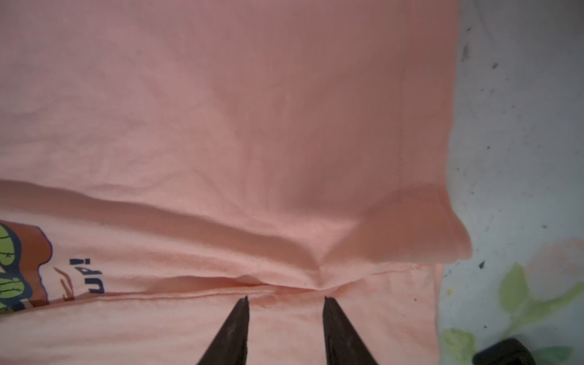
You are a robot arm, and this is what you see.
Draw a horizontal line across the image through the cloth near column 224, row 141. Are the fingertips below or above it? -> Below.
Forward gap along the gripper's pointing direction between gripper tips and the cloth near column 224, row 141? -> 53 millimetres.
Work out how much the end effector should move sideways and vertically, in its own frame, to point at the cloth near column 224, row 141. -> 34 millimetres to the left; 59 millimetres up.
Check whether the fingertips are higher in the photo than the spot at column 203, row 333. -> Yes.
